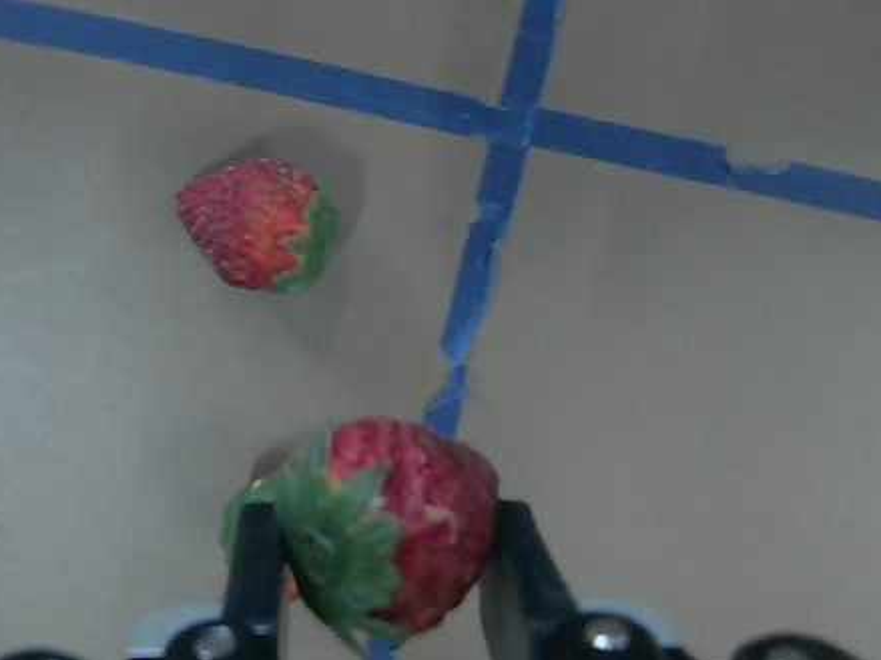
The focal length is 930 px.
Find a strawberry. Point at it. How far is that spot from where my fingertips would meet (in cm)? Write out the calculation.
Where the fingertips would meet: at (382, 561), depth: about 16.0 cm
Strawberry: at (374, 528), depth: about 13.3 cm
Ahead = object depth - fingertip depth = 13.3 - 16.0 = -2.7 cm
Right of the fingertips: about -0.3 cm
Down from the fingertips: about -1.4 cm
Total distance = sqrt(ahead^2 + right^2 + down^2) = sqrt((-2.7)^2 + (-0.3)^2 + (-1.4)^2) = 3.1 cm
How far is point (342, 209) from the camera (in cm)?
23.5
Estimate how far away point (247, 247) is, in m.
0.208
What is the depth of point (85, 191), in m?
0.234
